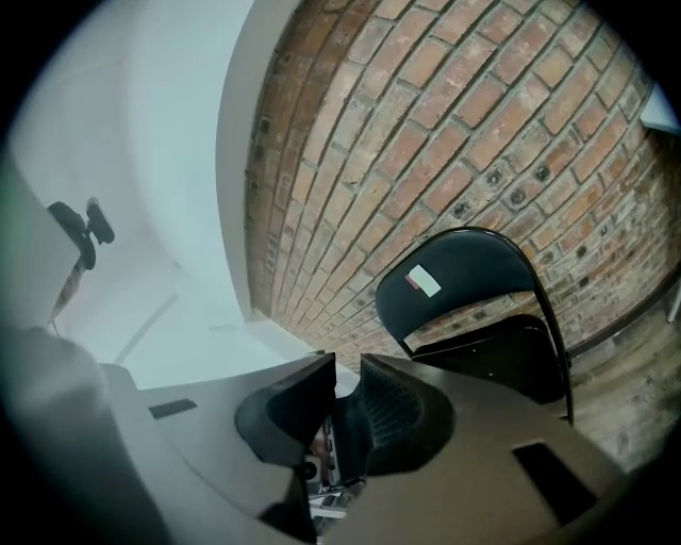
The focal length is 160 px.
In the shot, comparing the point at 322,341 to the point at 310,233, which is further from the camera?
the point at 322,341

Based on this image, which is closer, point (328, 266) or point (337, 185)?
point (337, 185)

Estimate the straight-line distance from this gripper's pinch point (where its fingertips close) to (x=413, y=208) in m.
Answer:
0.319

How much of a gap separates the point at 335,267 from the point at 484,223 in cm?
41.6

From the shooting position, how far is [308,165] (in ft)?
1.108

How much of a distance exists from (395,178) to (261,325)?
4.243ft

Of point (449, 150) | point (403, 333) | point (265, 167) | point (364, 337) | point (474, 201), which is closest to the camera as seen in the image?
point (449, 150)

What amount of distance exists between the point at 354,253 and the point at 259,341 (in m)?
1.100

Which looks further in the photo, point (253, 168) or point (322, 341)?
point (322, 341)

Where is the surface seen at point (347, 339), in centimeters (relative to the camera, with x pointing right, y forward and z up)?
(1.7, 82.5, -34.3)

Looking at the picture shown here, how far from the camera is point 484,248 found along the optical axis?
23.4 centimetres

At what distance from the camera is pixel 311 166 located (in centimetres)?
33.6

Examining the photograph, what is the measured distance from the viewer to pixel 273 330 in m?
1.170

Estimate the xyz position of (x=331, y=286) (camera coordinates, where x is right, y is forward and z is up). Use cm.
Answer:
(-4.7, 59.1, -4.5)

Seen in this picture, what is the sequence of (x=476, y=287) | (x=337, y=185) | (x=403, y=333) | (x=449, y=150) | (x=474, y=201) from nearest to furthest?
(x=449, y=150) < (x=474, y=201) < (x=476, y=287) < (x=337, y=185) < (x=403, y=333)

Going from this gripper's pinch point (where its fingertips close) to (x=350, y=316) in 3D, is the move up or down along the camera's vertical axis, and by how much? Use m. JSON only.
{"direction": "down", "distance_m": 0.125}

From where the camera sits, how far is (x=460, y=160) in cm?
21.3

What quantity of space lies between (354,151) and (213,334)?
4.741ft

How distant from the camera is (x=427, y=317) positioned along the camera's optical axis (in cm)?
40.0

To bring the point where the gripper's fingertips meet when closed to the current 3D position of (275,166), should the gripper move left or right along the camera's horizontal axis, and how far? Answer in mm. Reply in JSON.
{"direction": "left", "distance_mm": 180}

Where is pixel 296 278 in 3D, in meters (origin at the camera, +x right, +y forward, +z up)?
(-0.200, 0.657, -0.015)

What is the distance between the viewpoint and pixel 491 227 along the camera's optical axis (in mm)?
254

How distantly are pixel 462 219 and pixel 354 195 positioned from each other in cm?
23.8

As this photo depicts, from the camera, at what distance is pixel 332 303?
66.5 cm

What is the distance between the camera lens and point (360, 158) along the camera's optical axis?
287 millimetres

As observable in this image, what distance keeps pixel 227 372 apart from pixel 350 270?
3.988ft

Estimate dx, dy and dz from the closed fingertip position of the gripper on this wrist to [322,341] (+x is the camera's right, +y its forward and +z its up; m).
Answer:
(-0.131, 0.891, -0.379)
